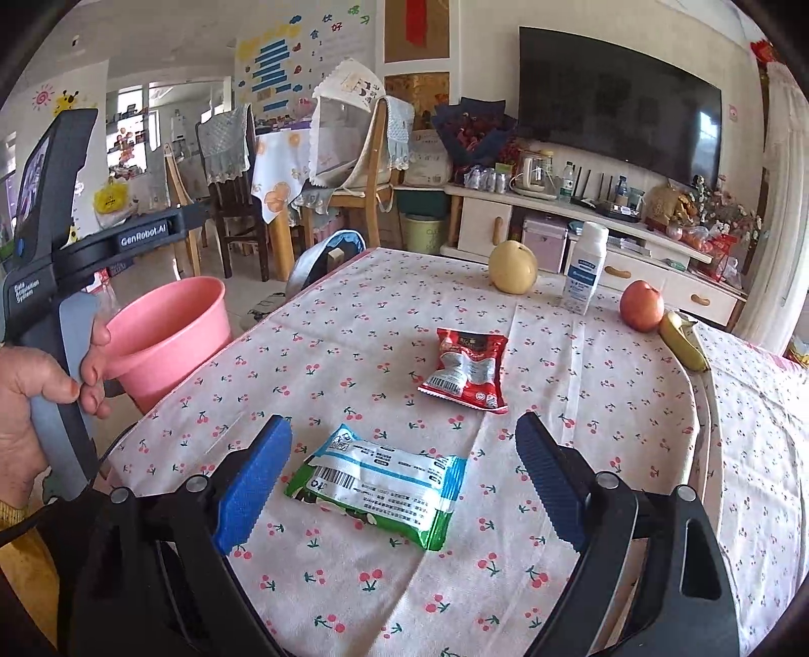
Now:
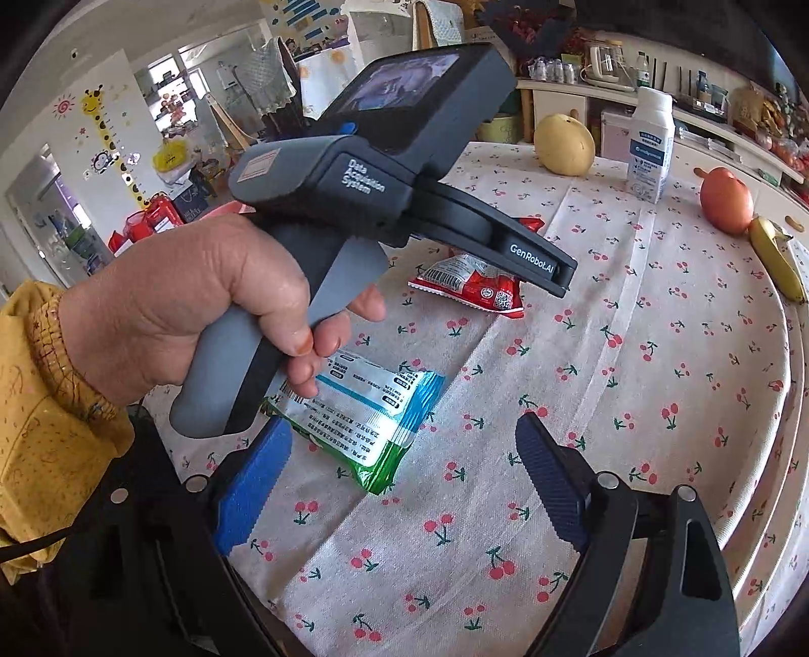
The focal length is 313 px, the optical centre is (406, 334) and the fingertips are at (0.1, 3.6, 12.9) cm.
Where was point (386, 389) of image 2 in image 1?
[429, 470]
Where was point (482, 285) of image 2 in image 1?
[475, 390]
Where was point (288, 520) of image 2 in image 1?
[355, 590]
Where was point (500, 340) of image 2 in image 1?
[491, 430]
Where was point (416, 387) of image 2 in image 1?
[447, 468]
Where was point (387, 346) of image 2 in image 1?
[404, 439]
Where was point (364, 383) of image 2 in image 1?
[410, 467]
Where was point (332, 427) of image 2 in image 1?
[390, 504]
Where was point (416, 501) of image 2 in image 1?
[465, 550]
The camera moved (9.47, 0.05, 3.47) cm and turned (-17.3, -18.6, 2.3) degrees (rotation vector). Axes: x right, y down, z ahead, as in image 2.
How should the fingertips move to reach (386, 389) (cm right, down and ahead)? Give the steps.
Match in image 1: (429, 470)
Lens distortion: small
Without the rotation = (429, 470) rotated by (17.3, 18.6, -2.3) degrees = (536, 370)
Disparity in x = 536 − 386 = 150 px
Pixels from centre = 536 − 406 = 130 px
Depth = (focal length × move right − pixels from centre × move ahead) ÷ disparity = (313 × 9.47 − 130 × 3.47) ÷ 150 = (2964.11 − 451.1) ÷ 150 = 2513.01 ÷ 150 = 16.8 cm
Right of the camera = (x − centre x) × depth ÷ focal length = (386 − 406) × 16.8 ÷ 313 = -1.1 cm
Down from the camera = (y − centre y) × depth ÷ focal length = (389 − 334) × 16.8 ÷ 313 = 3.0 cm
Offset = (right, down, depth) − fingertips = (-1.1, 3.0, 16.8) − (0.1, 3.6, 12.9) = (-1.2, -0.6, 3.9) cm
Between the fingers? no
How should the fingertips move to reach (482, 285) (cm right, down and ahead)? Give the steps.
Match in image 1: (475, 390)
Lens distortion: small
Without the rotation = (475, 390) rotated by (17.3, 18.6, -2.3) degrees = (595, 290)
Disparity in x = 595 − 482 = 113 px
Pixels from centre = 595 − 406 = 189 px
Depth = (focal length × move right − pixels from centre × move ahead) ÷ disparity = (313 × 9.47 − 189 × 3.47) ÷ 113 = (2964.11 − 655.83) ÷ 113 = 2308.28 ÷ 113 = 20.4 cm
Right of the camera ≈ 5.1 cm
Down from the camera ≈ -3.3 cm
Offset = (right, down, depth) − fingertips = (5.1, -3.3, 20.4) − (0.1, 3.6, 12.9) = (5.0, -6.9, 7.5) cm
Between the fingers? no
